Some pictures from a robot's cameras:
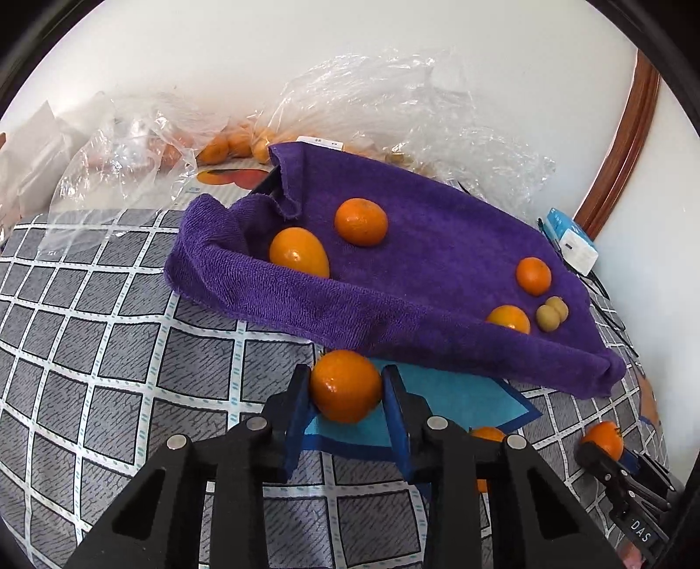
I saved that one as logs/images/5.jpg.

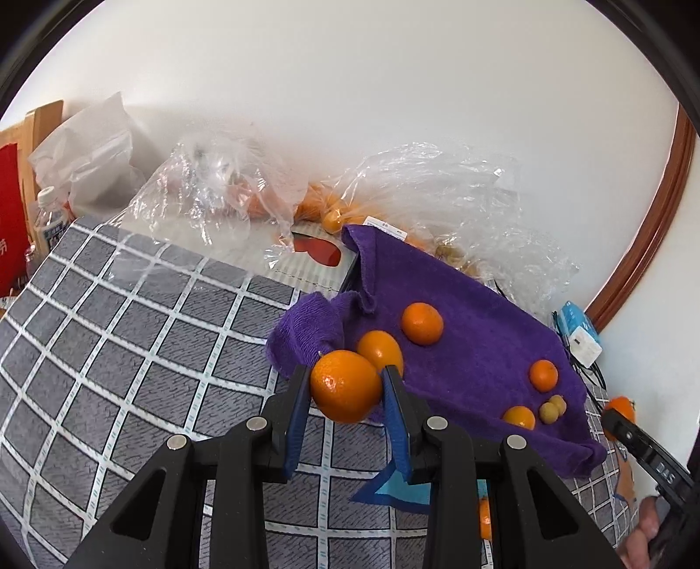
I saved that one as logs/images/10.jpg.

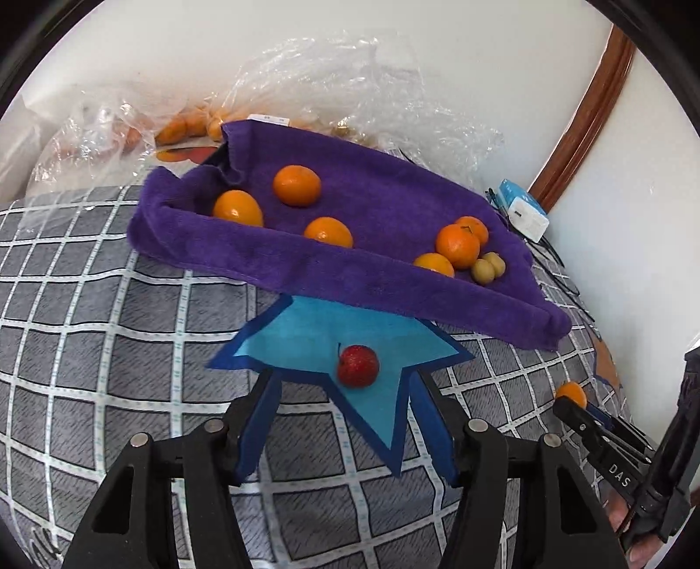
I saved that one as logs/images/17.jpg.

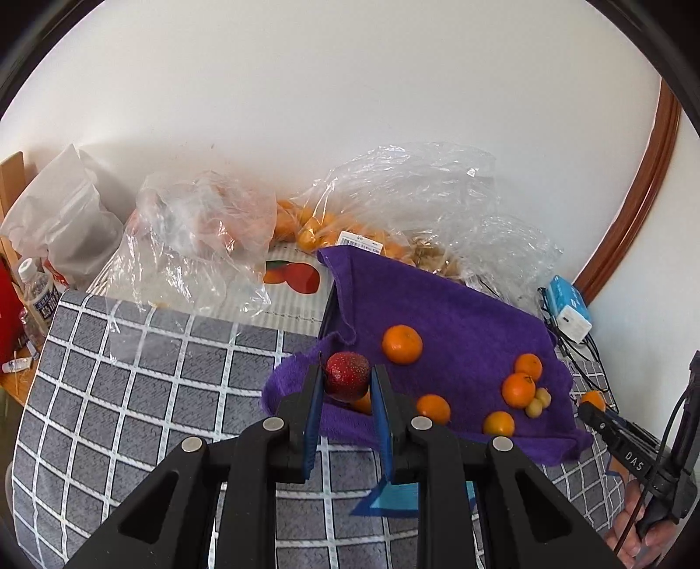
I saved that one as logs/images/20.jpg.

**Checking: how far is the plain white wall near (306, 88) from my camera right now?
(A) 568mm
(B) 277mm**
B

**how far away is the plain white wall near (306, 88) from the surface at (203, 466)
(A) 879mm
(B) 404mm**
B

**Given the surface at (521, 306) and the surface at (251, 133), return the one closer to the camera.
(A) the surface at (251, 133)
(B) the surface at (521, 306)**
A

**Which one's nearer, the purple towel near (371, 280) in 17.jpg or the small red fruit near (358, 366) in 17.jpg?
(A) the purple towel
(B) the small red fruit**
B

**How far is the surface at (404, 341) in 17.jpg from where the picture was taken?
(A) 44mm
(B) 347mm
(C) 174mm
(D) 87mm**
C

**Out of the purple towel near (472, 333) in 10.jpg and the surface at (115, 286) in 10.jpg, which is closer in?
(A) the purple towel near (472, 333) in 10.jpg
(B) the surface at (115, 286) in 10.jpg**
B

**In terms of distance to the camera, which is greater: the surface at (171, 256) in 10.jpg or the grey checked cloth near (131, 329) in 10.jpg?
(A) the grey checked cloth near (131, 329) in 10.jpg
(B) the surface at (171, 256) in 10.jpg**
B

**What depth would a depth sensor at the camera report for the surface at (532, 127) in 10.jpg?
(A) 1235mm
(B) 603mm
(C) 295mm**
C

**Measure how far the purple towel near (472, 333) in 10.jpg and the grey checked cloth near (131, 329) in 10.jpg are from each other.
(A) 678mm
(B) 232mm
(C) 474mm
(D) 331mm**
D

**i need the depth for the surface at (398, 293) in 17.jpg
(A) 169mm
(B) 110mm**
A

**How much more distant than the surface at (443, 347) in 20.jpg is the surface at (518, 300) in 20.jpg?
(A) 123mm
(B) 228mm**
A

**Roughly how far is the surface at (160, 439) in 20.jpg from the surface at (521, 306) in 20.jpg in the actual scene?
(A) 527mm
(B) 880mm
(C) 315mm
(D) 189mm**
A

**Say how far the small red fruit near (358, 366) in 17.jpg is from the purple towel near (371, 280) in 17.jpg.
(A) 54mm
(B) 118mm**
A

